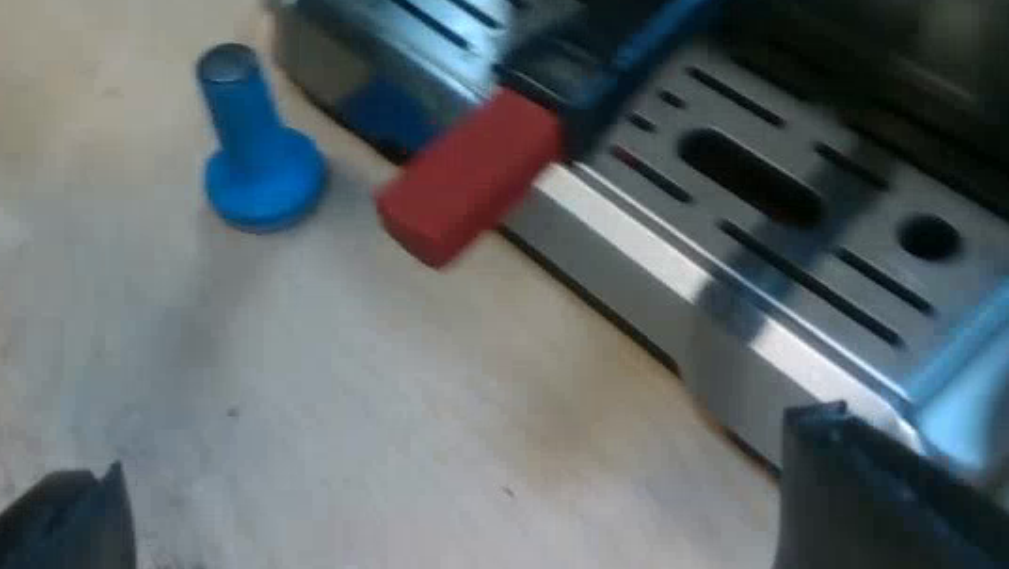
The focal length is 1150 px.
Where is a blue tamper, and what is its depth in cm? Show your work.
Pixel: (256, 151)
Edge pixels: (257, 54), (269, 231)
Size in the image = √((269 - 257)² + (231 - 54)²) = 177 px
Physical size ≈ 7.3 cm
Depth = focal length · physical size / size in the image = 1150 · 7.3 / 177 = 47.4 cm
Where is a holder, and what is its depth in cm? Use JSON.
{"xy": [467, 176], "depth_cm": 27.1}
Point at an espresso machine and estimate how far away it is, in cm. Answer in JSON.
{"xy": [784, 264], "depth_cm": 36.4}
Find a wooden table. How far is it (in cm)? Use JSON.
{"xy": [31, 19], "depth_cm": 57.2}
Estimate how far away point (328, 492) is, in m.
0.396
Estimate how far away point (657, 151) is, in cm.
39.8
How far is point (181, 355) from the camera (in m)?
0.437
